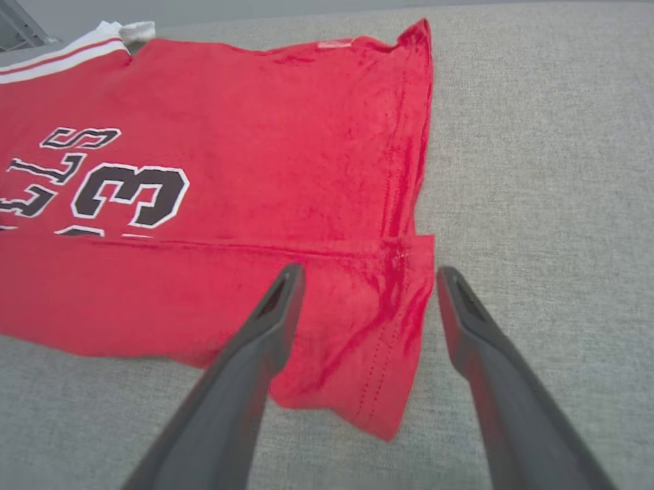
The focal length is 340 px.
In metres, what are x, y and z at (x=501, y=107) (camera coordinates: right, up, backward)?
(0.111, 0.088, -0.203)

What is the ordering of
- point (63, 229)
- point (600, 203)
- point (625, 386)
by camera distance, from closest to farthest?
point (625, 386)
point (600, 203)
point (63, 229)

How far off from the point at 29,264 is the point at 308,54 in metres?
0.231

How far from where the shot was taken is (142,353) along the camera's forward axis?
0.174 meters

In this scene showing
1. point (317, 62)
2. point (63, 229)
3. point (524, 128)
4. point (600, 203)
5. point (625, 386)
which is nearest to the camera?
point (625, 386)

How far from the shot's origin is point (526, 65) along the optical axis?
217mm

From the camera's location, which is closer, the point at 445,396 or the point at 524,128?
the point at 445,396

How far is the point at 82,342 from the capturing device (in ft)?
0.595

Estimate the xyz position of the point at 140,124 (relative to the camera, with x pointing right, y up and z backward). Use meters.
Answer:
(-0.138, 0.090, -0.258)

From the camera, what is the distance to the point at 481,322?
0.079 m

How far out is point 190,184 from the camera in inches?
8.56

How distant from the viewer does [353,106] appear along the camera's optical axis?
0.223 meters

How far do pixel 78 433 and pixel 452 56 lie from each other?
1.062ft

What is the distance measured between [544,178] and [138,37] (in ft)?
1.246

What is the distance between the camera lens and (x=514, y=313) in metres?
0.148

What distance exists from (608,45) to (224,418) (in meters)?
0.323

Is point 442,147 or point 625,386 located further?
point 442,147

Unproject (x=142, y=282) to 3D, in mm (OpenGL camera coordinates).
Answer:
(-98, -20, -187)

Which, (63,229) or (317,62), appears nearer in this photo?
(63,229)

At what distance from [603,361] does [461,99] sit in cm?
17.1

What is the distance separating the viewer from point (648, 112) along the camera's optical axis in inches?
7.16

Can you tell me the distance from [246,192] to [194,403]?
156mm

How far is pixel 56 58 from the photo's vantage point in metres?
0.313
